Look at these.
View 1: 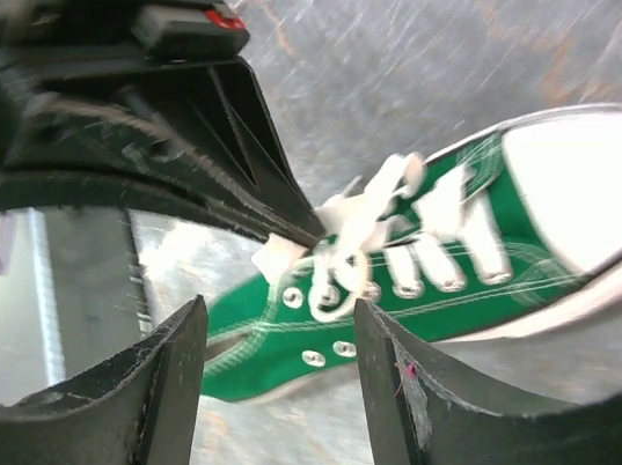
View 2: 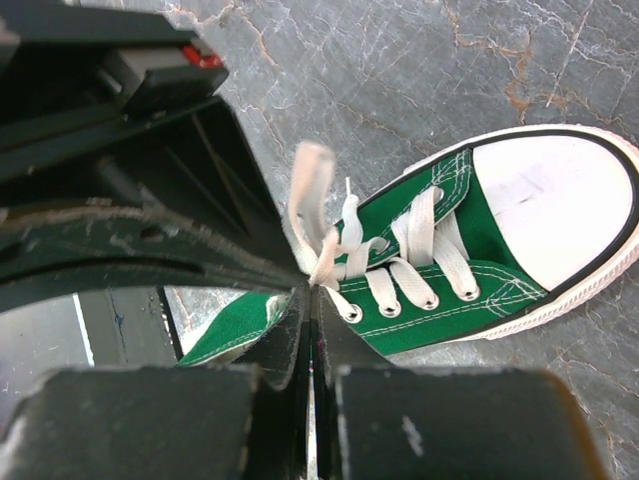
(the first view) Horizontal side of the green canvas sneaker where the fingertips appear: left
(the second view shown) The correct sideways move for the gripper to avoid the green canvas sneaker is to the left.
